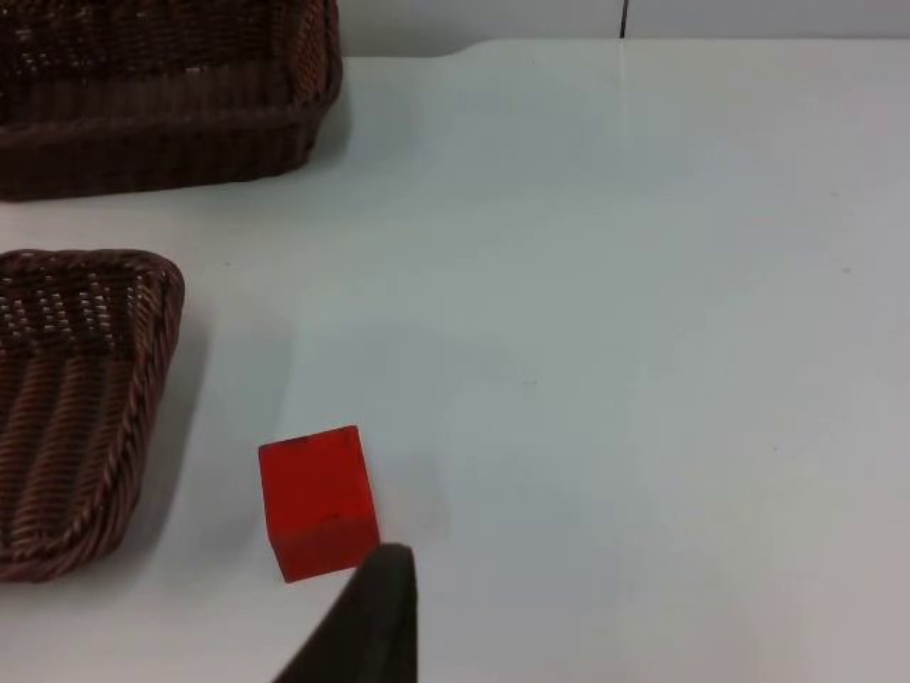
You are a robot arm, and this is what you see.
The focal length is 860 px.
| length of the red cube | 7 centimeters |
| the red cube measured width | 5 centimeters |
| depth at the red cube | 39 centimeters |
